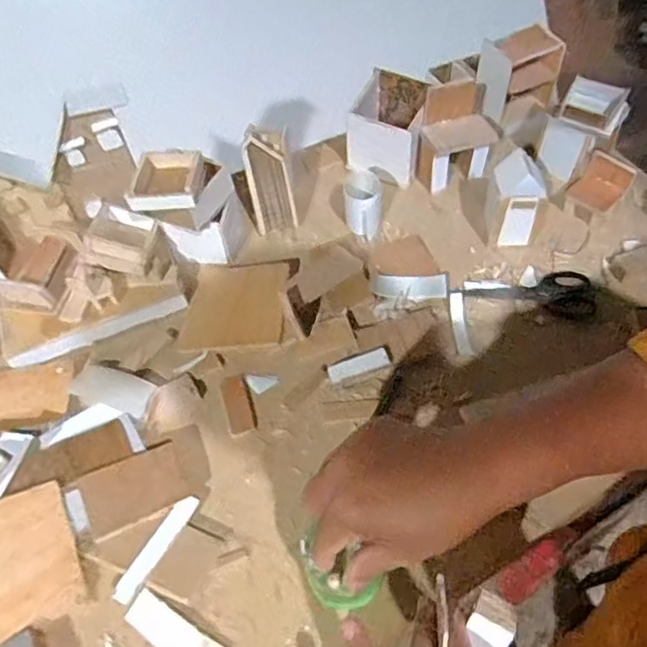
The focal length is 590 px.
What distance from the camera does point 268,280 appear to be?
24.01 inches

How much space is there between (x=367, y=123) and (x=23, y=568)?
51.6 cm

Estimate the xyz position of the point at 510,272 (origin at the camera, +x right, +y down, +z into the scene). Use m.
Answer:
(0.200, -0.055, 0.607)

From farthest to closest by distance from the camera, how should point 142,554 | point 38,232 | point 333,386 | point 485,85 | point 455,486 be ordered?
point 485,85, point 38,232, point 333,386, point 142,554, point 455,486

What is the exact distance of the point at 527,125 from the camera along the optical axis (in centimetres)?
74.8

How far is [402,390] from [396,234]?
7.62 inches

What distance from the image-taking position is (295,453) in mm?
518

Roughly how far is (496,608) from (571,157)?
586mm

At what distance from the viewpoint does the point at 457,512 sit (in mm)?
332

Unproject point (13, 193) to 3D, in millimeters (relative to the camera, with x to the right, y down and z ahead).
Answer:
(-301, -129, 596)

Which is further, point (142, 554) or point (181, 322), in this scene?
point (181, 322)

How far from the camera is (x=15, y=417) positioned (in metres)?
0.552

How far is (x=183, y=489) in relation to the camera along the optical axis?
501 mm

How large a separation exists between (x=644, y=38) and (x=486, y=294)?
6.930ft

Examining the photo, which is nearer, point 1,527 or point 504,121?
point 1,527

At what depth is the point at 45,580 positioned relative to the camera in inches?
18.27

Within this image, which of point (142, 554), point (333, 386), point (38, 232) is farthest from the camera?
point (38, 232)

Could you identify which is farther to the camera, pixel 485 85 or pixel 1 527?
pixel 485 85

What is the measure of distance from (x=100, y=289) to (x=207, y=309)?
10.2 cm

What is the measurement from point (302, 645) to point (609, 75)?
2440 millimetres

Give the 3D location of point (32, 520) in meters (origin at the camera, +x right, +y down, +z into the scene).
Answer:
(-0.218, 0.148, 0.476)

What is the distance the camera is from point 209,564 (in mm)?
469

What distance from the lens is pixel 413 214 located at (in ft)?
2.202
